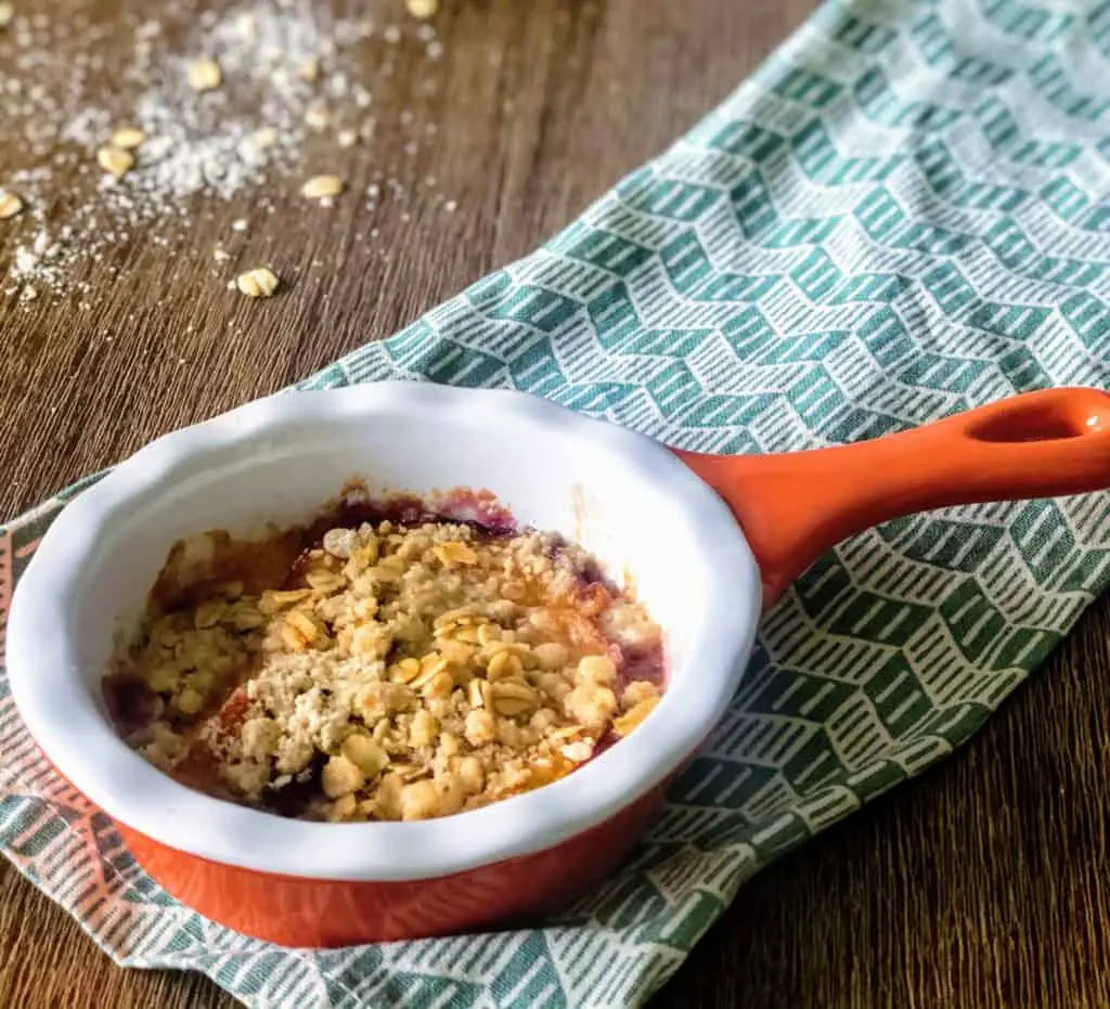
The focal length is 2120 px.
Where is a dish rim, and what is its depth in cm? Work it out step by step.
Location: (363, 841)
Edge pixels: (8, 675), (751, 642)
Size in the image = √((751 - 8)² + (675 - 642)²) = 744 px
Physical size ≈ 13.5 cm
Depth = focal length × physical size / size in the image = 2120 × 13.5 / 744 = 38.5 cm
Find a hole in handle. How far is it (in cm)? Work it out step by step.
Location: (1035, 424)
Edge pixels: (968, 428), (1101, 419)
Size in the image = √((1101 - 968)² + (428 - 419)²) = 133 px
Physical size ≈ 2.7 cm
Depth = focal length × physical size / size in the image = 2120 × 2.7 / 133 = 43.0 cm
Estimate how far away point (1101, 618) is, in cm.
46.8
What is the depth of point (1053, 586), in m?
0.468
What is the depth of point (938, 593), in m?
0.467
